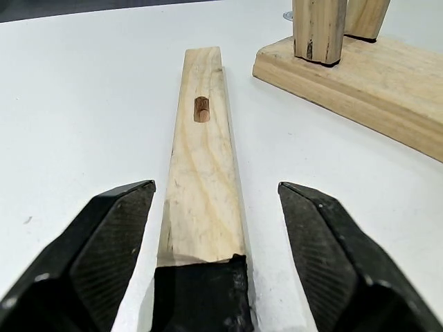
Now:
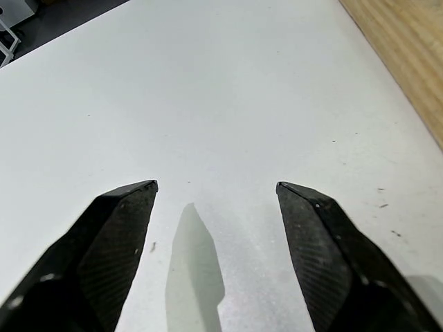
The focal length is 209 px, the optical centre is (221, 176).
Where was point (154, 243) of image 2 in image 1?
[33, 218]
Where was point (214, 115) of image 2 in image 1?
[135, 122]
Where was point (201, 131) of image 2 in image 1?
[117, 132]
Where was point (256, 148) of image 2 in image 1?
[158, 156]
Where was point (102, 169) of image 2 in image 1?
[9, 144]
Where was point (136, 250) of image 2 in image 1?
on the gripper
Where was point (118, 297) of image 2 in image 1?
on the gripper
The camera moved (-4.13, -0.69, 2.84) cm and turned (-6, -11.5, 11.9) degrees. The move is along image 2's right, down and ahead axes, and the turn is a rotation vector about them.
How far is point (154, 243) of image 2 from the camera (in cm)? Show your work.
Match in image 1: (33, 218)
Lens distortion: small
Corrected for the turn = (33, 218) rotated by (6, 11.5, -11.9) degrees = (109, 220)
Disparity in x = 109 - 154 = -45 px
Pixels from centre = 109 - 221 = -112 px
Depth = (focal length * move right - pixels from centre * move ahead) / disparity = (209 * (-4.13) - (-112) * 2.84) / (-45) = (-863.17 - (-318.08)) / (-45) = -545.09 / (-45) = 12.1 cm
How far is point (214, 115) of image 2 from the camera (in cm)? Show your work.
Match in image 1: (135, 122)
Lens distortion: small
Corrected for the turn = (135, 122) rotated by (6, 11.5, -11.9) degrees = (168, 117)
Disparity in x = 168 - 214 = -46 px
Pixels from centre = 168 - 221 = -53 px
Depth = (focal length * move right - pixels from centre * move ahead) / disparity = (209 * (-4.13) - (-53) * 2.84) / (-46) = (-863.17 - (-150.52)) / (-46) = -712.65 / (-46) = 15.5 cm
